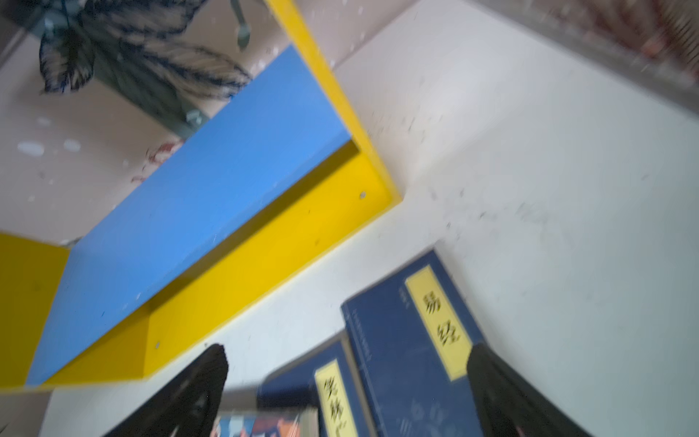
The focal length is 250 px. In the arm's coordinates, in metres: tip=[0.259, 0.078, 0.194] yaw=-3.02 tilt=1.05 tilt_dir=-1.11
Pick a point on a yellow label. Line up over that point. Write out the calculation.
Yellow label: pixel (450, 339)
Where the gripper would land: (437, 354)
Gap right in the picture ≈ 0.013 m
Gap up in the picture ≈ 0.011 m
Picture right, in the arm's axes = (cos(yaw), sin(yaw)) = (cos(-3.02), sin(-3.02)) = (-0.993, -0.121)
Picture up, in the arm's axes = (-sin(yaw), cos(yaw)) = (0.121, -0.993)
Move = gap right * picture right + gap up * picture up = 0.013 * (-0.993, -0.121) + 0.011 * (0.121, -0.993) = (-0.012, -0.012) m
Target = tip + move = (0.259, 0.078) + (-0.012, -0.012) = (0.247, 0.066) m
Length of the move = sqrt((-0.012)^2 + (-0.012)^2) = 0.017 m
Lined up already (within 0.02 m)? 0.017 < 0.02, so yes
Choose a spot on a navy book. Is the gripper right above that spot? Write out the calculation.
Navy book: pixel (413, 331)
Where the gripper would land: (437, 354)
Gap right in the picture ≈ -0.020 m
Gap up in the picture ≈ 0.019 m
Picture right, in the arm's axes = (cos(yaw), sin(yaw)) = (cos(-3.02), sin(-3.02)) = (-0.993, -0.121)
Picture up, in the arm's axes = (-sin(yaw), cos(yaw)) = (0.121, -0.993)
Move = gap right * picture right + gap up * picture up = -0.020 * (-0.993, -0.121) + 0.019 * (0.121, -0.993) = (0.022, -0.016) m
Target = tip + move = (0.259, 0.078) + (0.022, -0.016) = (0.281, 0.062) m
Length of the move = sqrt(0.022^2 + (-0.016)^2) = 0.027 m
Lined up (within 0.02 m)? 0.027 >= 0.02, so no
